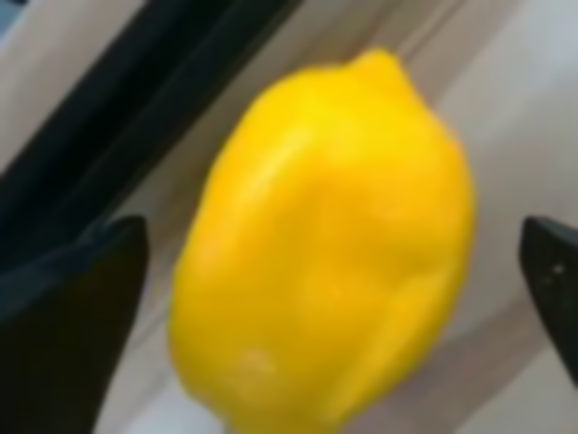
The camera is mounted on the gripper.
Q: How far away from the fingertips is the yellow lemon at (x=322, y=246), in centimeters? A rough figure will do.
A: 3
